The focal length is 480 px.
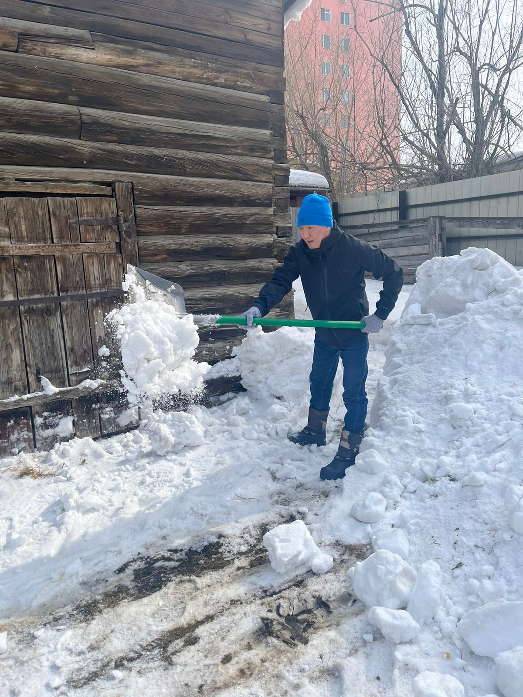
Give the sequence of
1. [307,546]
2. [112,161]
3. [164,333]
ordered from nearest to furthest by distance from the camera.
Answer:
[307,546], [164,333], [112,161]

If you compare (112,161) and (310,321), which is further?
(112,161)

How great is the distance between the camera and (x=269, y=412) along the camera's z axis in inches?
167

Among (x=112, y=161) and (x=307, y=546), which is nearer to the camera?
(x=307, y=546)

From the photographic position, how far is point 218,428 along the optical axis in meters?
4.11

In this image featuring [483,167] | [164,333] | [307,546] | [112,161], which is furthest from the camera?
[483,167]

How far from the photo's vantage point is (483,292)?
12.8 ft

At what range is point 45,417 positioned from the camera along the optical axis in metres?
3.77

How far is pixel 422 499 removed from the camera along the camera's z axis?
2682 mm

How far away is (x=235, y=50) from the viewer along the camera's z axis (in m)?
4.53

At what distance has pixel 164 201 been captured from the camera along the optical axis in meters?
4.27

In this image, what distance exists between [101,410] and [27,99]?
2441mm

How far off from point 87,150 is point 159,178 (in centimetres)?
63

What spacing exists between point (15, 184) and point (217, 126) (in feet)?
6.33

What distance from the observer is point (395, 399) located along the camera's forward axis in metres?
3.55

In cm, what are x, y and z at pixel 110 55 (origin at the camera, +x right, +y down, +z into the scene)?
(-122, -237, 386)

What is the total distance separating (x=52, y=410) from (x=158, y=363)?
3.85ft

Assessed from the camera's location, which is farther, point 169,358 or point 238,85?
point 238,85

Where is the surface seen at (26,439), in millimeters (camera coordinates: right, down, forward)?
(-1816, 702, 3689)

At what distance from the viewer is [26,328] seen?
360 centimetres

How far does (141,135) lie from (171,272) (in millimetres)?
1175

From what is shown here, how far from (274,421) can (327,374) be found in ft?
2.46

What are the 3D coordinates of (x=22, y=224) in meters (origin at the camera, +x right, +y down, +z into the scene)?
(-1.75, -0.91, 3.49)
